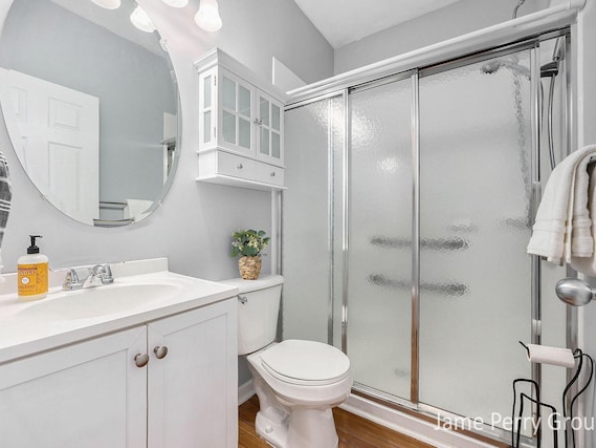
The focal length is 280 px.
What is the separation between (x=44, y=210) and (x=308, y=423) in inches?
51.9

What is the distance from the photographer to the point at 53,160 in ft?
3.14

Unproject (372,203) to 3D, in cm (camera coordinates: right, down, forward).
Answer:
(44, -13, 169)

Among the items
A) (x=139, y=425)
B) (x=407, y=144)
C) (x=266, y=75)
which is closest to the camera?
(x=139, y=425)

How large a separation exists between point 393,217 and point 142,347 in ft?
4.44

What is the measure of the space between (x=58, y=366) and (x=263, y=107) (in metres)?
1.52

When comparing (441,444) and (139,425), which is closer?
(139,425)

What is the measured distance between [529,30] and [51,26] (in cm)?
189

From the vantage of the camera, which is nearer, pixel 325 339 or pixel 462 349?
pixel 462 349

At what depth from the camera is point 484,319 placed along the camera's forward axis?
1394 mm

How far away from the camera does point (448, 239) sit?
4.85 ft

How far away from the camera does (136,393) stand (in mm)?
711

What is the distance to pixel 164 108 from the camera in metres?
1.30

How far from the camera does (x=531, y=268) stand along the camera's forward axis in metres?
1.30

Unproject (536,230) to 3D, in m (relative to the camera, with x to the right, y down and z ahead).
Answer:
(0.73, 0.02, 0.89)

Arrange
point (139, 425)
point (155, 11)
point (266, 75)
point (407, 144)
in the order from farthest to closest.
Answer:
point (266, 75), point (407, 144), point (155, 11), point (139, 425)

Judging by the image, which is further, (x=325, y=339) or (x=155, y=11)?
(x=325, y=339)

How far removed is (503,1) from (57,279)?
2.99m

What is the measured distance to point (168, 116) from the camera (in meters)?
1.31

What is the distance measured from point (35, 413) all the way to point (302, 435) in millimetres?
1032

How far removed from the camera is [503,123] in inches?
53.8

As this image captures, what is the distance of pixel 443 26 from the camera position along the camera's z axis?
2.18 metres

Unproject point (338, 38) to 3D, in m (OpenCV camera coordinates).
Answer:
(0.36, -1.66, 2.53)
